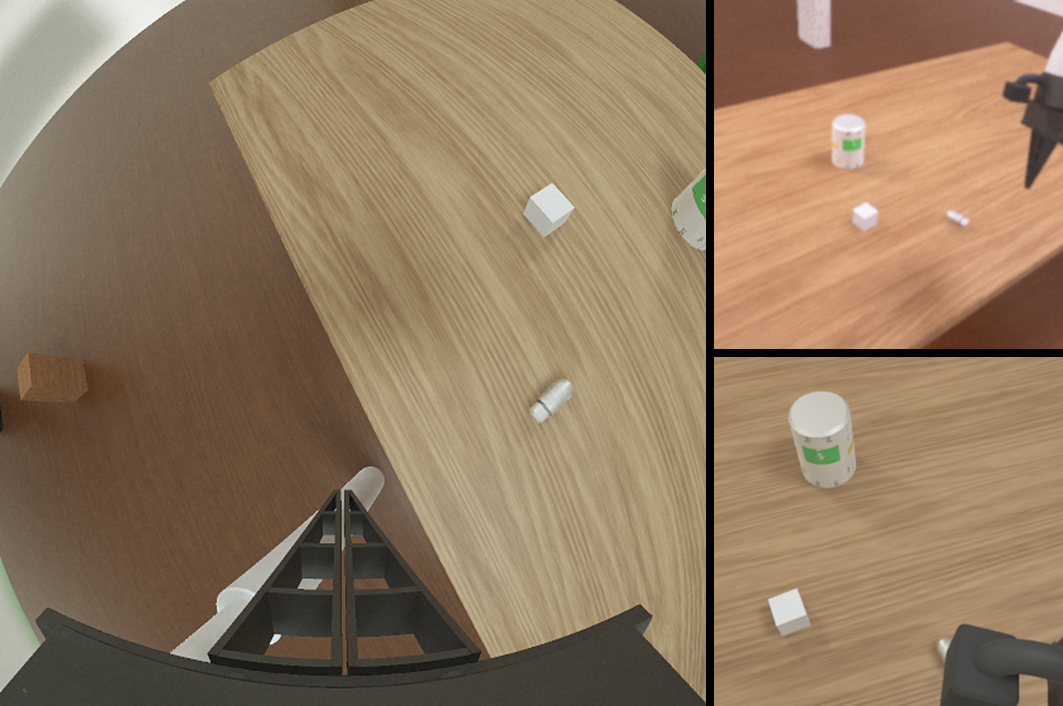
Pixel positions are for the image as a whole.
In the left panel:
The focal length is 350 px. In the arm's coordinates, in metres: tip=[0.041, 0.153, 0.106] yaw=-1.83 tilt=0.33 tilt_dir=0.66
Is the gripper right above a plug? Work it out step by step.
Plug: pixel (551, 400)
Going straight down, the gripper lands at: (398, 436)
Offset right in the picture ≈ 0.143 m
Offset up in the picture ≈ 0.032 m
Picture right, in the arm's axes = (cos(yaw), sin(yaw)) = (cos(-1.83), sin(-1.83)) = (-0.256, -0.967)
Picture up, in the arm's axes = (-sin(yaw), cos(yaw)) = (0.967, -0.256)
Move = offset right · picture right + offset up · picture up = 0.143 · (-0.256, -0.967) + 0.032 · (0.967, -0.256) = (-0.006, -0.146) m
New position = tip + move = (0.041, 0.153) + (-0.006, -0.146) = (0.035, 0.007) m
Length of the move = √((-0.006)² + (-0.146)²) = 0.146 m
Lined up (within 0.02 m)? 0.146 ≥ 0.02, so no
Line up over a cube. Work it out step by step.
Cube: pixel (547, 210)
Going straight down, the gripper lands at: (398, 436)
Offset right in the picture ≈ 0.158 m
Offset up in the picture ≈ 0.211 m
Picture right, in the arm's axes = (cos(yaw), sin(yaw)) = (cos(-1.83), sin(-1.83)) = (-0.256, -0.967)
Picture up, in the arm's axes = (-sin(yaw), cos(yaw)) = (0.967, -0.256)
Move = offset right · picture right + offset up · picture up = 0.158 · (-0.256, -0.967) + 0.211 · (0.967, -0.256) = (0.164, -0.207) m
New position = tip + move = (0.041, 0.153) + (0.164, -0.207) = (0.205, -0.054) m
Length of the move = √(0.164² + (-0.207)²) = 0.264 m
Already lined up (within 0.02 m)? 0.264 ≥ 0.02, so no
